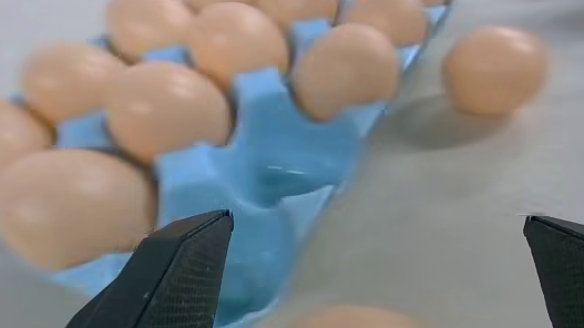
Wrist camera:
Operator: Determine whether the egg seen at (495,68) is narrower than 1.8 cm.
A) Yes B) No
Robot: B
